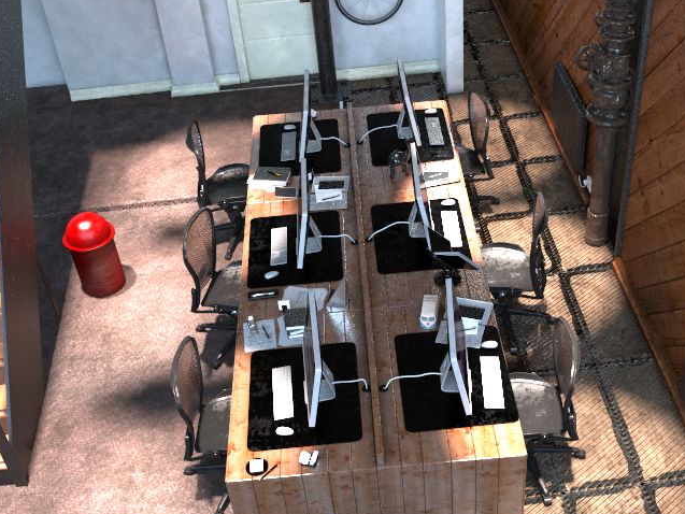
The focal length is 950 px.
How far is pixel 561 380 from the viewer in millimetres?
6027

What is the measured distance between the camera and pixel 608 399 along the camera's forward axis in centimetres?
665

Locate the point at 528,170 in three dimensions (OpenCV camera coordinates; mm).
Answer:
(1758, -818, 8957)

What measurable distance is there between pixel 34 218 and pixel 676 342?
5799mm

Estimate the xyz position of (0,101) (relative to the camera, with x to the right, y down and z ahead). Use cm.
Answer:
(-244, -111, 699)

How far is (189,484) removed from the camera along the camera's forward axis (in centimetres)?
640

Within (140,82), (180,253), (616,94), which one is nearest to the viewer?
(616,94)

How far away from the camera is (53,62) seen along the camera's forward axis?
10.9 m

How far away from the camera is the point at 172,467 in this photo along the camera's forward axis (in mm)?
6523

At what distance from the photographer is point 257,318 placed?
654 cm

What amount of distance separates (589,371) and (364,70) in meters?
4.94

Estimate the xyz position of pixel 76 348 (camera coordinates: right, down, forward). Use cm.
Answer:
(-207, 72, 755)

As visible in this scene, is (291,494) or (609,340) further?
(609,340)

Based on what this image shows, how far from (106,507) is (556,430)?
2.97 metres

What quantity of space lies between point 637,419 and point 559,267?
1718 mm

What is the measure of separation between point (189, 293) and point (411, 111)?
7.73ft

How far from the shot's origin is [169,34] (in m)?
10.2

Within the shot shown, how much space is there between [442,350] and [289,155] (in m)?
2.65

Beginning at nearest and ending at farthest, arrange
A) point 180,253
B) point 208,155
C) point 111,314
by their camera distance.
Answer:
point 111,314
point 180,253
point 208,155

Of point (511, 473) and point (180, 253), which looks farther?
point (180, 253)

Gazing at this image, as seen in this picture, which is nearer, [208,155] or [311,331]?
[311,331]

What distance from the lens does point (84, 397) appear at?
23.4ft

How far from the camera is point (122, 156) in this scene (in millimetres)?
9718
